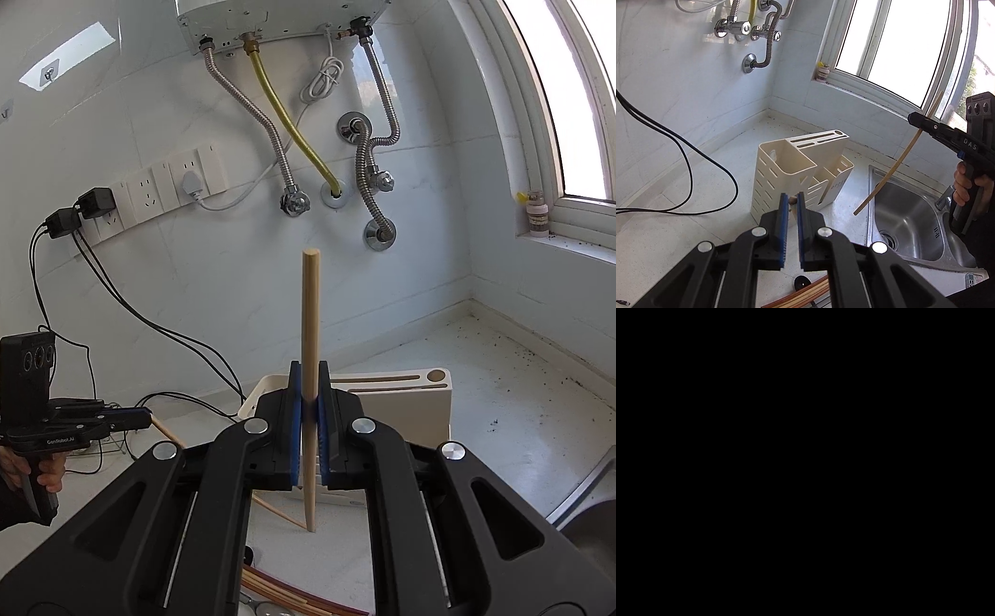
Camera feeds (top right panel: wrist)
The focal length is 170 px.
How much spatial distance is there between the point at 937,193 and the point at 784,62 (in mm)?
907

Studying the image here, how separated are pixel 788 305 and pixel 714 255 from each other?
0.749ft

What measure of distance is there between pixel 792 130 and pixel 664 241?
23.55 inches

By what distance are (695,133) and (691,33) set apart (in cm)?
24.4

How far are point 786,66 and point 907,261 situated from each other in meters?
0.775

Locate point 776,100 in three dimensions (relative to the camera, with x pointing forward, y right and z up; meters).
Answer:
(0.721, -0.121, 0.234)

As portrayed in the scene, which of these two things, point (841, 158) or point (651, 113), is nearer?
point (651, 113)

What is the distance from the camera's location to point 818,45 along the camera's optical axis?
22.27 inches

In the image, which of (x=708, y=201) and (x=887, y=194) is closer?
(x=708, y=201)

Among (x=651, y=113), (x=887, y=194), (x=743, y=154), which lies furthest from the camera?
(x=887, y=194)

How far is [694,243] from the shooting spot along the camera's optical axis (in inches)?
9.31

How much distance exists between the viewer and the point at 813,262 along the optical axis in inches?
2.57

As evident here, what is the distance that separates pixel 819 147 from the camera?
0.314 m

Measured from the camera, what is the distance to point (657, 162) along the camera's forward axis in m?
0.269

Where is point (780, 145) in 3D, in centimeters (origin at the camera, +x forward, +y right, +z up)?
(28.5, -4.1, 1.4)

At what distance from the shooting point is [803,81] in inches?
25.66

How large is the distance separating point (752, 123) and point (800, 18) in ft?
1.533

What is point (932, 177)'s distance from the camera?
2.153ft

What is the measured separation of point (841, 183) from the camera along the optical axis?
1.256ft

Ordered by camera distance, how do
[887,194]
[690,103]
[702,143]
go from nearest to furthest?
[690,103]
[702,143]
[887,194]

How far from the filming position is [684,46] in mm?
222

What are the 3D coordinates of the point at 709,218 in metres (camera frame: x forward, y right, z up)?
(0.291, -0.191, -0.130)
